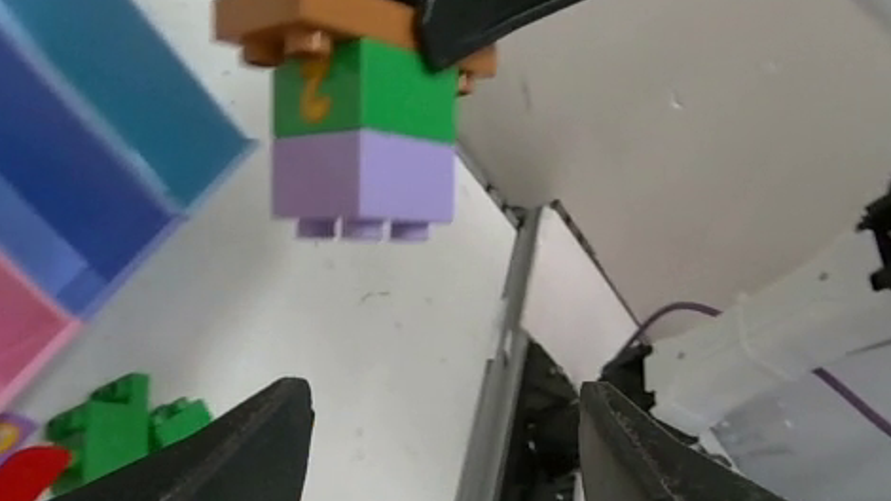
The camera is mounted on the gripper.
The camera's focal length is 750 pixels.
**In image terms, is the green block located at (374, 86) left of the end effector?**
Yep

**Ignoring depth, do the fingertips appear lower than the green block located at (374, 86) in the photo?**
Yep

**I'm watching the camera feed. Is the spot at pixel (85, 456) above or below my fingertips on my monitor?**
Below

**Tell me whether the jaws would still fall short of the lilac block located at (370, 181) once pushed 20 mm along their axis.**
Yep

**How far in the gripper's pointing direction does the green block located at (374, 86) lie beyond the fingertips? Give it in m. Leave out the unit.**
0.059

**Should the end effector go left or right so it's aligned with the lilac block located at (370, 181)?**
left

